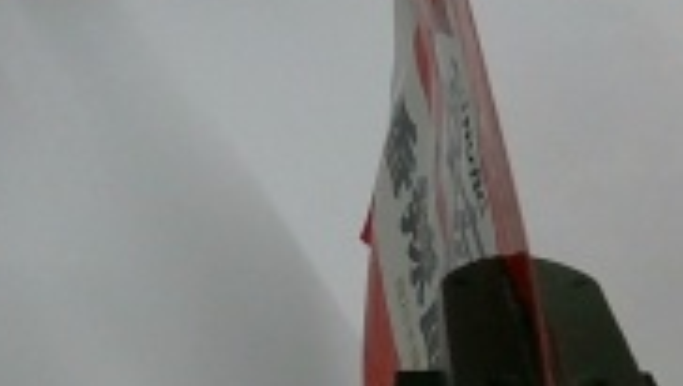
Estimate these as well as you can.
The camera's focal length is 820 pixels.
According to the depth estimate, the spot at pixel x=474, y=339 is nine centimetres from the camera.
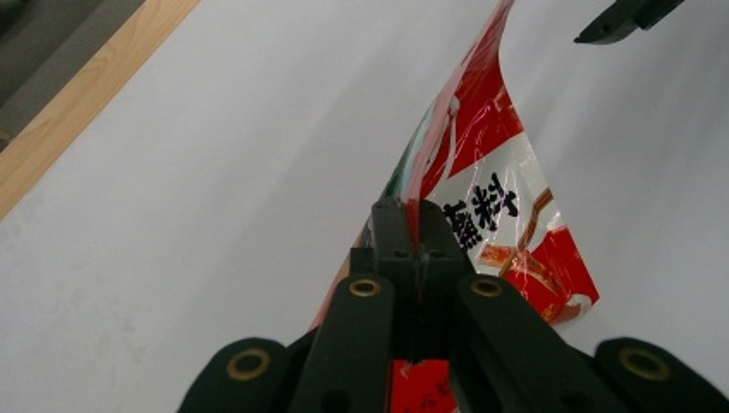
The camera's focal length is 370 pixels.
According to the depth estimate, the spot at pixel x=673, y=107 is twenty-six centimetres from the camera.
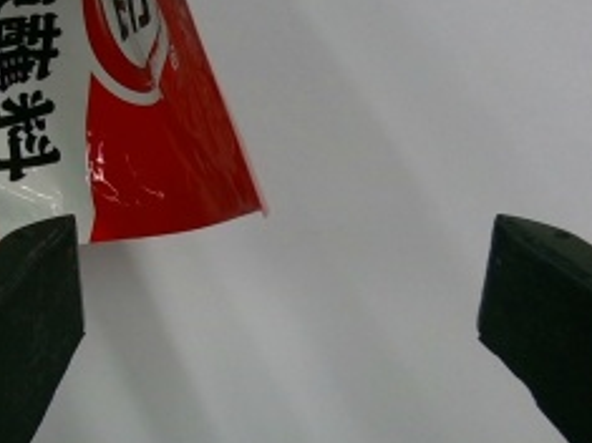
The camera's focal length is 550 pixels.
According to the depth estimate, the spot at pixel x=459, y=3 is twenty-nine centimetres from the camera.
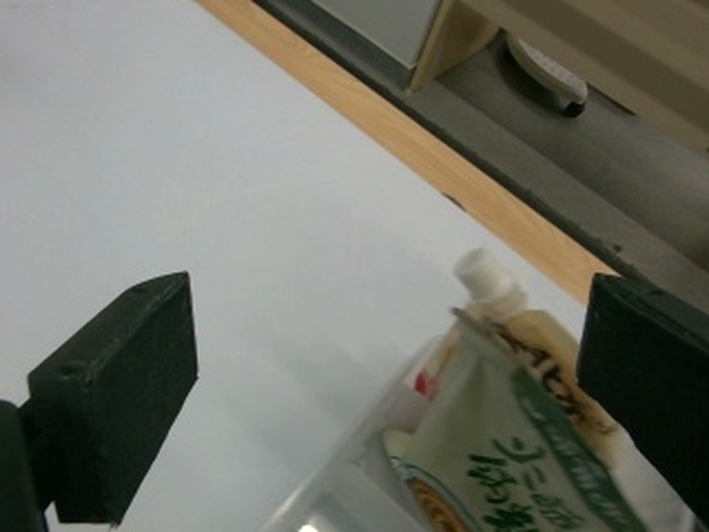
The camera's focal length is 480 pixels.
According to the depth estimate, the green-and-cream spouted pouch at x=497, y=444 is twenty-one centimetres from the camera.
